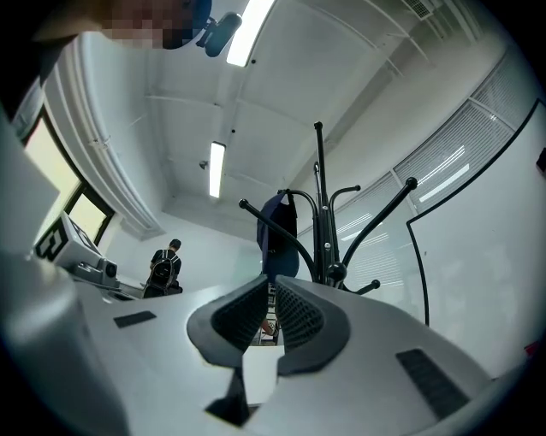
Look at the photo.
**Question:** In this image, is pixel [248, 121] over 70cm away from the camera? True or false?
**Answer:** True

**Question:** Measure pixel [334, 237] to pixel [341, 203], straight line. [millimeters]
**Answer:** Approximately 1442mm

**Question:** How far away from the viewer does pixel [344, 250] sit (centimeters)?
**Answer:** Approximately 125.5cm

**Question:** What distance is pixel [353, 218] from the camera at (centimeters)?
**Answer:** Approximately 126.1cm

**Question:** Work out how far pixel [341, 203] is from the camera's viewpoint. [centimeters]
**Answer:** Approximately 147.4cm

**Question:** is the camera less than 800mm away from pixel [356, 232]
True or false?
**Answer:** False

